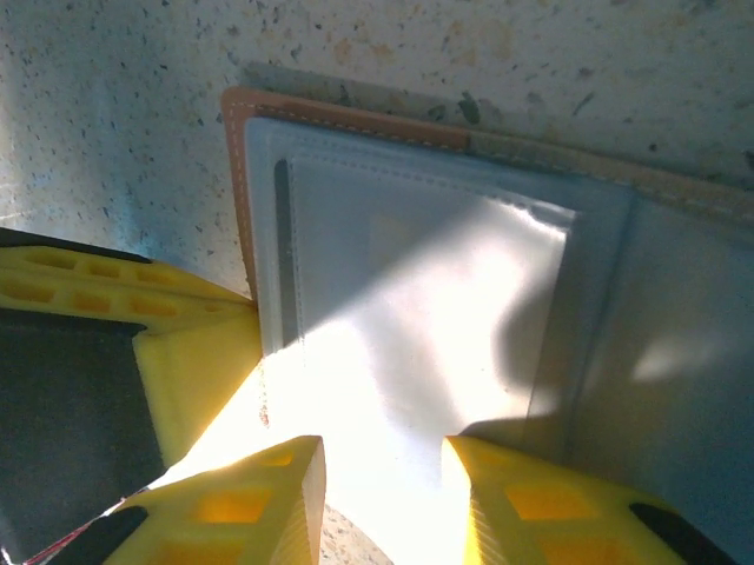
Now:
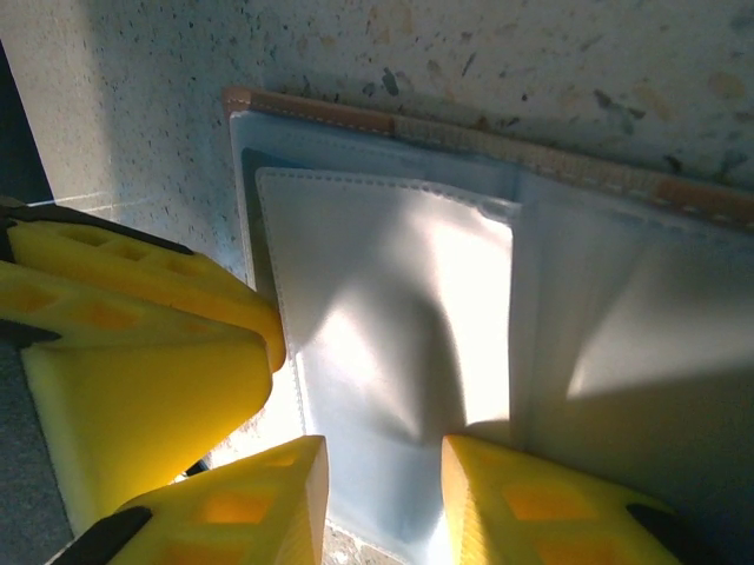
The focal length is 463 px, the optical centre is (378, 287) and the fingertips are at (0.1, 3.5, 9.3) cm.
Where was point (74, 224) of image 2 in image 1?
[29, 246]
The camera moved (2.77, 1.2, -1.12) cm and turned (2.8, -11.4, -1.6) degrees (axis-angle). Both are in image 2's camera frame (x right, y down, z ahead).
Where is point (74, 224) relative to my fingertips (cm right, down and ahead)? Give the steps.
Match in image 1: (29, 246)
Lens distortion: small
Corrected for the turn = (29, 246) rotated by (-2.8, 11.4, 1.6) degrees = (158, 265)
Disparity in x = 158 − 74 = 84 px
Pixels from centre = 158 − 378 = -220 px
Depth = (focal length × move right − pixels from centre × move ahead) ÷ disparity = (463 × 2.77 − (-220) × (-1.12)) ÷ 84 = (1282.51 − 246.4) ÷ 84 = 1036.11 ÷ 84 = 12.3 cm
Right of the camera = (x − centre x) × depth ÷ focal length = (74 − 378) × 12.3 ÷ 463 = -8.1 cm
Down from the camera = (y − centre y) × depth ÷ focal length = (224 − 287) × 12.3 ÷ 463 = -1.7 cm
Offset = (right, down, depth) − fingertips = (-8.1, -1.7, 12.3) − (0.1, 3.5, 9.3) = (-8.2, -5.2, 3.0) cm
Is that point where the fingertips would close? no
